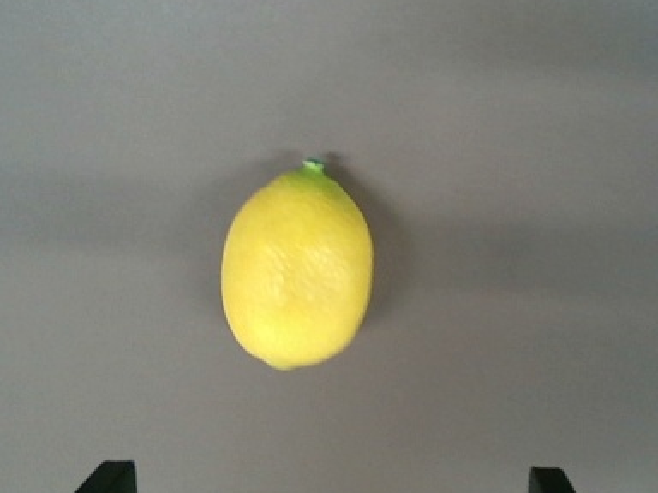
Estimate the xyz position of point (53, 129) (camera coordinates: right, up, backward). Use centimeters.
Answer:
(-11.8, 5.0, -29.3)

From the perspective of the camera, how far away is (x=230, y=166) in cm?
29.3

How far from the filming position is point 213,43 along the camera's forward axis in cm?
27.3

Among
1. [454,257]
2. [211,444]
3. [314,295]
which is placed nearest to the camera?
[314,295]

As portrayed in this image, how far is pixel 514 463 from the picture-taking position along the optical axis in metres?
0.341

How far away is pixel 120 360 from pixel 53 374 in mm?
36

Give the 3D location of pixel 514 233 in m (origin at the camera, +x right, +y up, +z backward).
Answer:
(0.084, 0.006, -0.294)

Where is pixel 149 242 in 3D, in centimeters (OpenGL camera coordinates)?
(-8.1, 0.2, -31.0)

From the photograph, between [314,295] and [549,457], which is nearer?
[314,295]

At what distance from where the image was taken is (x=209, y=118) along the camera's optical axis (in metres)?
0.285

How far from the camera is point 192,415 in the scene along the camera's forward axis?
0.346m

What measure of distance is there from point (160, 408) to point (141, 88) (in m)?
0.162

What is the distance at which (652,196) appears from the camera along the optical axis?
0.282m

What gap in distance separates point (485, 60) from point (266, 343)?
0.145 metres

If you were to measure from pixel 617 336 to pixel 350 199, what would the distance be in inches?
5.79

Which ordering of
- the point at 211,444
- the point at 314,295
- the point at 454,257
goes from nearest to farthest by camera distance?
the point at 314,295 < the point at 454,257 < the point at 211,444

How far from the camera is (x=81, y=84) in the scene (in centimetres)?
28.5

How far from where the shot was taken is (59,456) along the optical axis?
1.190 ft

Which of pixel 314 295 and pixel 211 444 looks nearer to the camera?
pixel 314 295

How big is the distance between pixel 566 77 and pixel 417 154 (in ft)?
0.226

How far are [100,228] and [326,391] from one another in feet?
0.436

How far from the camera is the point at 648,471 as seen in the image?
0.336 meters
